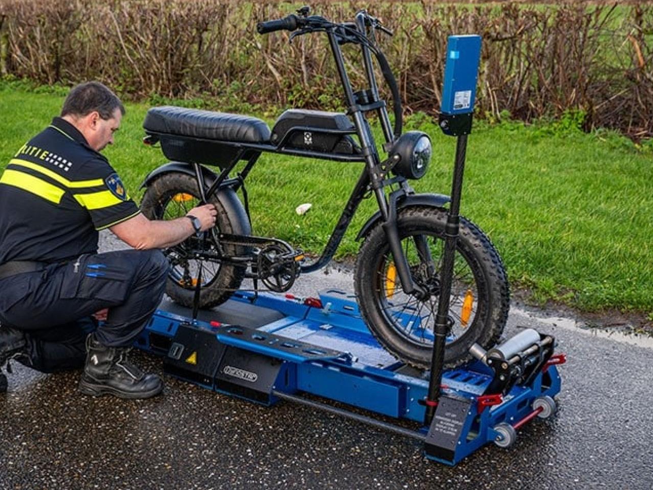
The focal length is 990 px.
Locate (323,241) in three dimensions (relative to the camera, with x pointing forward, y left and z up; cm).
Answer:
(704, 2, 2)

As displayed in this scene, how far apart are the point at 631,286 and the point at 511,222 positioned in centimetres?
141

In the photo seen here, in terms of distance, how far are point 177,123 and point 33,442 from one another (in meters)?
1.94

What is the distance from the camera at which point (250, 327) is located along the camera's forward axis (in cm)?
517

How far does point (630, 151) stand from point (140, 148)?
194 inches

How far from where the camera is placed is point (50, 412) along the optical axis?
4511mm

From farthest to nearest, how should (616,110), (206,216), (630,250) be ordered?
(616,110)
(630,250)
(206,216)

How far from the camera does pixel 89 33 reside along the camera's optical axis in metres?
13.5

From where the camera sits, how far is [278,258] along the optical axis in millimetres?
5115

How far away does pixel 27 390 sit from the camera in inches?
187

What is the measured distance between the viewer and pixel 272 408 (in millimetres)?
4622

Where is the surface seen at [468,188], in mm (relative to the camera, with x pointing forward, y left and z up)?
(8442, -1203, 481)

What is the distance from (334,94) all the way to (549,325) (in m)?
6.33

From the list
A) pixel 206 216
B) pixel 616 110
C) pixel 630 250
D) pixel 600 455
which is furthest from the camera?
pixel 616 110

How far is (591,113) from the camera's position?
10361 millimetres

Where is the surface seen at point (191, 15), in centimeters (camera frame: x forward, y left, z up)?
(1234, 170, 288)

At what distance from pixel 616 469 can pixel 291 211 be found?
4.14 metres

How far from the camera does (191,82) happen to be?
42.2ft

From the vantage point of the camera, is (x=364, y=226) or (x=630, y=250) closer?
(x=364, y=226)

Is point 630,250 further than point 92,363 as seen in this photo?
Yes

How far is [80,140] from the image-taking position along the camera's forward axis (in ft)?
15.3

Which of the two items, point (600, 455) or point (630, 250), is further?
point (630, 250)

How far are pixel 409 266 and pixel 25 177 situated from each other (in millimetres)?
1854
